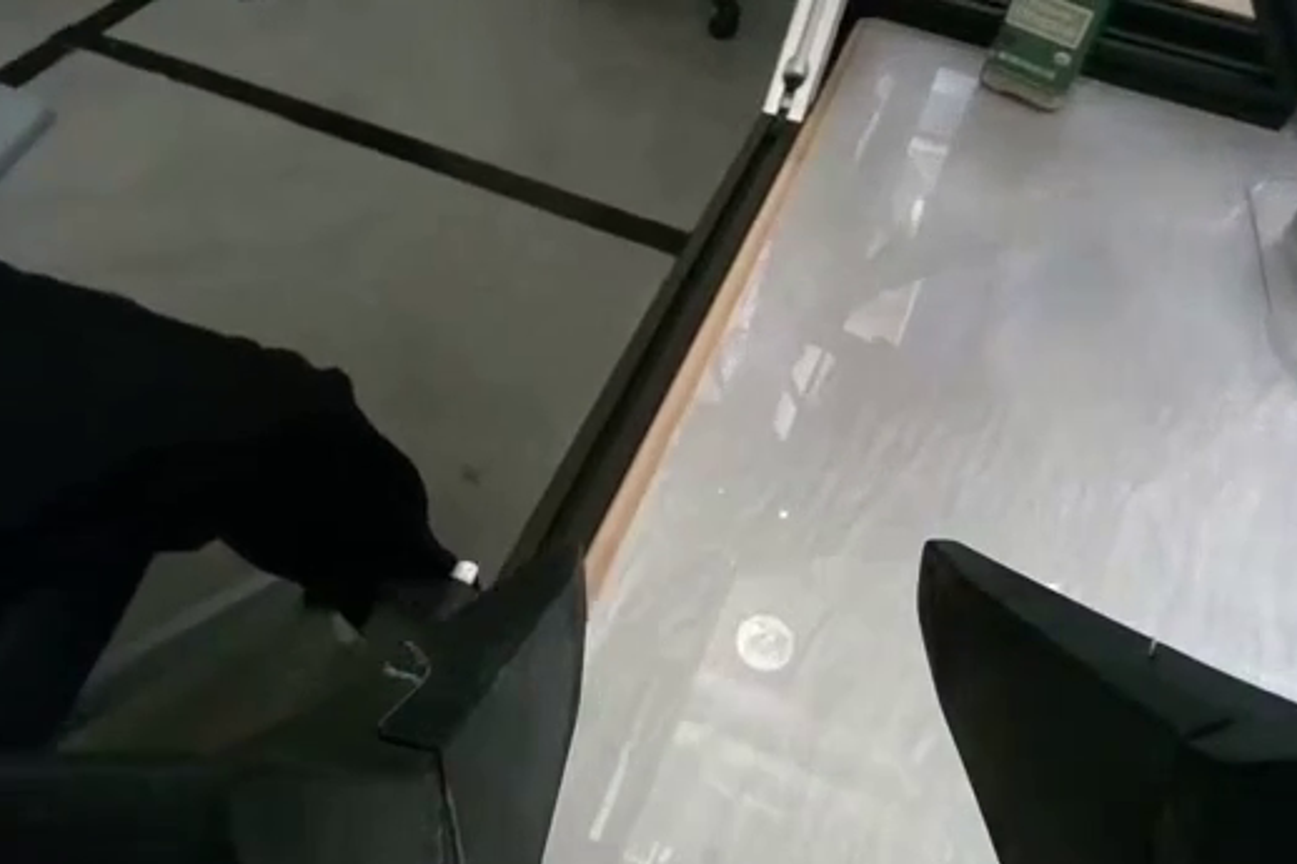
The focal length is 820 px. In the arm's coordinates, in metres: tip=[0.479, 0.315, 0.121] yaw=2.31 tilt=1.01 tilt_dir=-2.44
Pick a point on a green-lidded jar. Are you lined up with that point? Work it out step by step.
Green-lidded jar: pixel (1035, 83)
Where the gripper would land if lowered straight down: (709, 814)
Gap right in the picture ≈ 0.157 m
Gap up in the picture ≈ 0.324 m
Picture right, in the arm's axes = (cos(yaw), sin(yaw)) = (cos(2.31), sin(2.31)) = (-0.674, 0.739)
Picture up, in the arm's axes = (-sin(yaw), cos(yaw)) = (-0.739, -0.674)
Move = gap right · picture right + gap up · picture up = 0.157 · (-0.674, 0.739) + 0.324 · (-0.739, -0.674) = (-0.345, -0.102) m
Target = tip + move = (0.479, 0.315) + (-0.345, -0.102) = (0.134, 0.213) m
Length of the move = √((-0.345)² + (-0.102)²) = 0.360 m
Lined up (within 0.02 m)? 0.360 ≥ 0.02, so no
